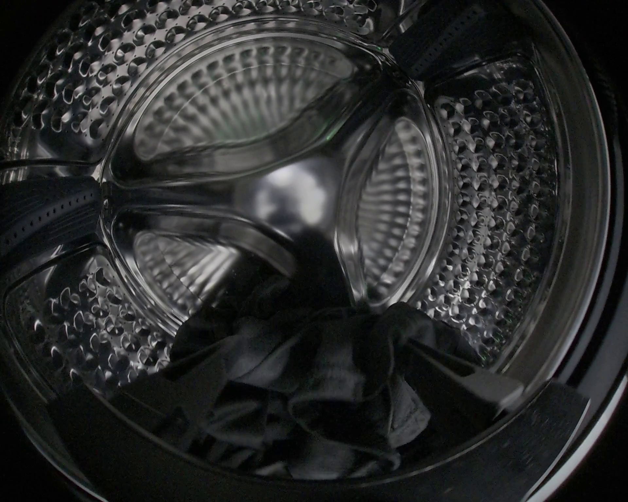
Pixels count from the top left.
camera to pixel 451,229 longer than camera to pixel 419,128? yes
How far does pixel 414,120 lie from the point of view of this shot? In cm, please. about 18.1cm
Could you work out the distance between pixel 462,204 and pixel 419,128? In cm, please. about 12.9cm
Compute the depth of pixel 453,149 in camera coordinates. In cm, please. about 17.9cm
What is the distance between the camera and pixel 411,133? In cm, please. about 19.4cm
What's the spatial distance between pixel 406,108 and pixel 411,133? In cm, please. about 3.9cm
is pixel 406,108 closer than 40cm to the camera yes
